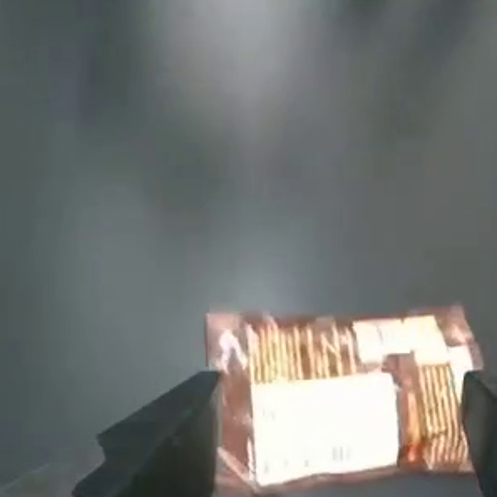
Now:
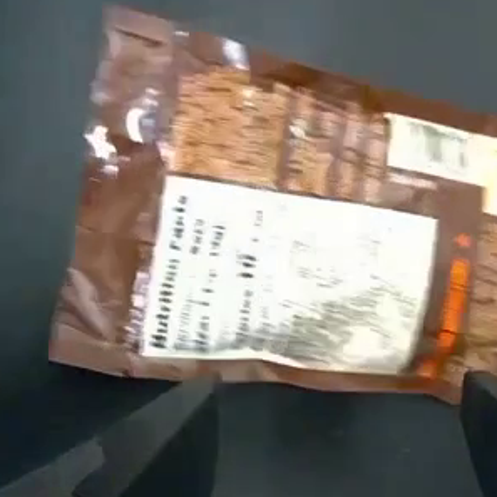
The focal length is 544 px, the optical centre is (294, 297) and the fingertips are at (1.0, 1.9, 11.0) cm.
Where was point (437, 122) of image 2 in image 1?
[381, 319]
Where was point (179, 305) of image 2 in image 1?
[271, 454]
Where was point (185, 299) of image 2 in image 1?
[273, 450]
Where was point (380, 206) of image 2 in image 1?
[360, 374]
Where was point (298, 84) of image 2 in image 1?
[304, 324]
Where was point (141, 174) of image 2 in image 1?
[239, 390]
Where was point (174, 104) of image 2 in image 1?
[246, 350]
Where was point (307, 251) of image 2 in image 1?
[327, 408]
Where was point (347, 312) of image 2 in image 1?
[358, 436]
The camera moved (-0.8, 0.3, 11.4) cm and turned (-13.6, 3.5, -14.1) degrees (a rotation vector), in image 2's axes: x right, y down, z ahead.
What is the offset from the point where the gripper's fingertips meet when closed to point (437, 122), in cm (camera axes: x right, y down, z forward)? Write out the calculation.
Match in image 1: (381, 319)
Lens distortion: small
Without the rotation = (381, 319) rotated by (13.6, -3.5, 14.1) degrees = (356, 207)
Disparity in y = 207 − 122 = 85 px
Pixels from centre = 207 − 297 = -90 px
Depth = (focal length × move down − pixels from centre × move ahead) ÷ disparity = (544 × 0.3 − (-90) × 11.4) ÷ 85 = (163.2 − (-1026)) ÷ 85 = 1189.2 ÷ 85 = 14.0 cm
Right of the camera = (x − centre x) × depth ÷ focal length = (437 − 294) × 14.0 ÷ 544 = 3.7 cm
Down from the camera = (y − centre y) × depth ÷ focal length = (122 − 297) × 14.0 ÷ 544 = -4.5 cm
From the fingertips = (right, down, depth) − fingertips = (3.7, -4.5, 14.0) − (1.0, 1.9, 11.0) = (2.7, -6.4, 3.0) cm
Between the fingers? no
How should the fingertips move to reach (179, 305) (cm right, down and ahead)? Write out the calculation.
Match in image 1: (271, 454)
Lens distortion: small
Without the rotation = (271, 454) rotated by (13.6, -3.5, 14.1) degrees = (218, 309)
Disparity in x = 218 − 179 = 39 px
Pixels from centre = 218 − 294 = -76 px
Depth = (focal length × move right − pixels from centre × move ahead) ÷ disparity = (544 × (-0.8) − (-76) × 11.4) ÷ 39 = (-435.2 − (-866.4)) ÷ 39 = 431.2 ÷ 39 = 11.1 cm
Right of the camera = (x − centre x) × depth ÷ focal length = (179 − 294) × 11.1 ÷ 544 = -2.3 cm
Down from the camera = (y − centre y) × depth ÷ focal length = (305 − 297) × 11.1 ÷ 544 = 0.2 cm
From the fingertips = (right, down, depth) − fingertips = (-2.3, 0.2, 11.1) − (1.0, 1.9, 11.0) = (-3.3, -1.7, 0.1) cm
Between the fingers? maybe
